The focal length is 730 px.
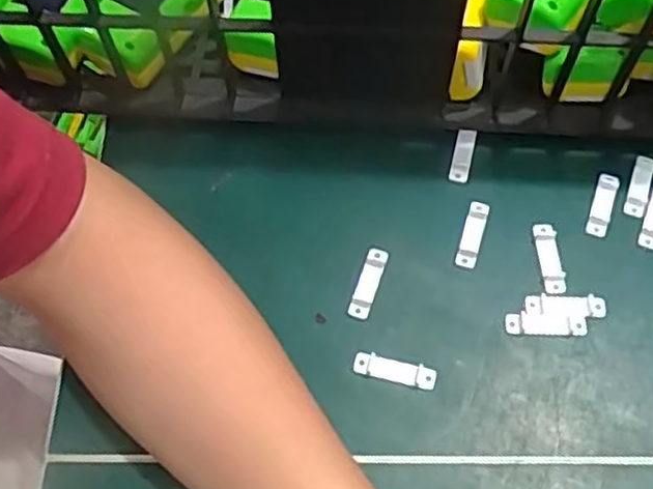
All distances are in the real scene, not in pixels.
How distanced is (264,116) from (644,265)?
8.18 inches

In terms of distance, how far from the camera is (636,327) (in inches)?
13.39

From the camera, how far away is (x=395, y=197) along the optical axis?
37.2 centimetres

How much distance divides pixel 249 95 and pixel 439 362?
0.175 metres

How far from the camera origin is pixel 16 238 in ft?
0.899

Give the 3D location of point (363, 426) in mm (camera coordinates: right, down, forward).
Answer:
(16, 80, 319)

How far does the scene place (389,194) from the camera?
1.223 ft

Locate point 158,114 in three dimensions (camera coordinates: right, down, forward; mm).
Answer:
(-91, -71, 394)

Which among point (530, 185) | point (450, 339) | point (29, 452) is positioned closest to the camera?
point (450, 339)

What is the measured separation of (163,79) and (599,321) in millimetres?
257

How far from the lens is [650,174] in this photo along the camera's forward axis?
374mm

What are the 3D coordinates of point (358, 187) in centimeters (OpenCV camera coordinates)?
(1.6, -3.0, 37.4)

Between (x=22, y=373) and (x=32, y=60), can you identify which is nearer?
(x=32, y=60)

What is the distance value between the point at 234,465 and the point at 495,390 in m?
0.126

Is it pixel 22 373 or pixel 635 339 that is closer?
pixel 635 339

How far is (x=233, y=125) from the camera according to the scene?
15.35 inches

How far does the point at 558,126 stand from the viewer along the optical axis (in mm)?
385

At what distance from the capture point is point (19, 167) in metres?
0.269

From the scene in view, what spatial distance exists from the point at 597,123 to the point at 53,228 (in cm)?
27.5

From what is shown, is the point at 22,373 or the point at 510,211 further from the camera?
the point at 22,373

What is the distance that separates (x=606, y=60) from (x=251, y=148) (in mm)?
185

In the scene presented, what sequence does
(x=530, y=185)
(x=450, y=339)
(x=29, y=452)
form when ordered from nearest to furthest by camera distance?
(x=450, y=339)
(x=530, y=185)
(x=29, y=452)

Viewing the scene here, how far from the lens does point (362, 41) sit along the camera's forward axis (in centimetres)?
34.8
